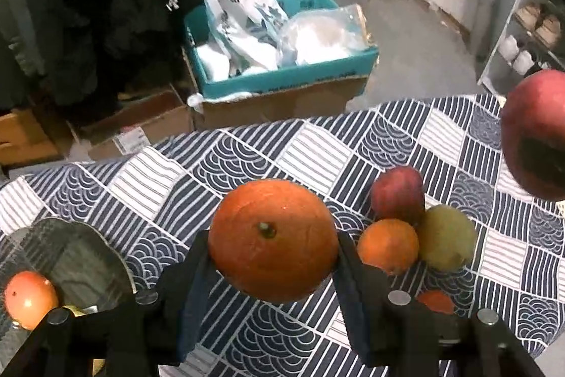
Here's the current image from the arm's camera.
**Question:** If I want a cropped picture showing the large orange near (273, 239) without the reddish fruit near (31, 297), should I cut from the right or left side?
Options: right | left
**Answer:** left

**Question:** If a tool sweeps the reddish fruit near (31, 297) leftward in the camera image, does the reddish fruit near (31, 297) get closer to the large orange near (273, 239)?
Options: no | yes
**Answer:** no

**Question:** Dragging the yellowish fruit near (448, 237) to the right in the image: away from the centre or toward the centre?
Options: toward the centre | away from the centre
**Answer:** away from the centre

**Question:** If the picture were flipped upside down, would the reddish fruit near (31, 297) be above the large orange near (273, 239)?
Options: yes | no
**Answer:** yes

